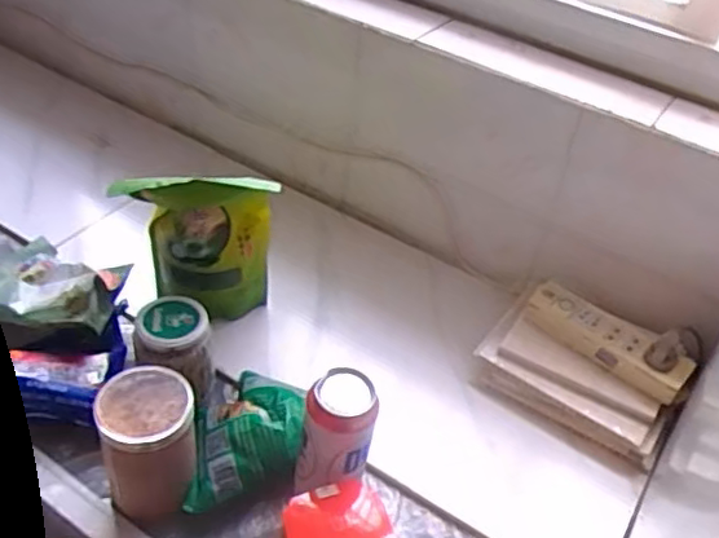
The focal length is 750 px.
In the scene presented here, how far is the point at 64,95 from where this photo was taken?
4.192ft

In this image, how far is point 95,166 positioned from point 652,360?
0.855 m

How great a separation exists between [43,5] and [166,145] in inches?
15.01

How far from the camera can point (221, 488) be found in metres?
0.729

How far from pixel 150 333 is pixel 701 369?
60.8 centimetres

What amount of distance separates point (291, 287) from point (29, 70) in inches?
27.32

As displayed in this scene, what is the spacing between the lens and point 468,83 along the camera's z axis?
929mm

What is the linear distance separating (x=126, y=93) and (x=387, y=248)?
1.782ft

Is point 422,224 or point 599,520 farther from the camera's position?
point 422,224

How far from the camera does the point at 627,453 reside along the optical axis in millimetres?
810

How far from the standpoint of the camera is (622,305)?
3.020 ft

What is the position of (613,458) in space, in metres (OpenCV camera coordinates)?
(0.277, 0.206, 0.817)

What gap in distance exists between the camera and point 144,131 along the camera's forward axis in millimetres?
1216

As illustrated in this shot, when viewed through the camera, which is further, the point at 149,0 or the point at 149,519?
the point at 149,0

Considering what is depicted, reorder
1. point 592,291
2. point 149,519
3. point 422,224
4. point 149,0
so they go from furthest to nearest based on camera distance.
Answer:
1. point 149,0
2. point 422,224
3. point 592,291
4. point 149,519

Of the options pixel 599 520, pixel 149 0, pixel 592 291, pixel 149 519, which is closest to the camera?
pixel 149 519

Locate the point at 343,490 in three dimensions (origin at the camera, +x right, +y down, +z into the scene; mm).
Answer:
(-14, 195, 661)

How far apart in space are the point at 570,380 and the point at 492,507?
170 mm

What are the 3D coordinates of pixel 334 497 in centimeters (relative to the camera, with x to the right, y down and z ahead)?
(-2.2, 19.9, 65.2)

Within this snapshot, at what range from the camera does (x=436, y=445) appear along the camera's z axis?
2.939 ft

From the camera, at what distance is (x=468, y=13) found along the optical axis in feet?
3.212

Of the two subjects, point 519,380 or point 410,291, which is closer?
point 519,380

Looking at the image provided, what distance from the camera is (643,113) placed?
0.847 metres
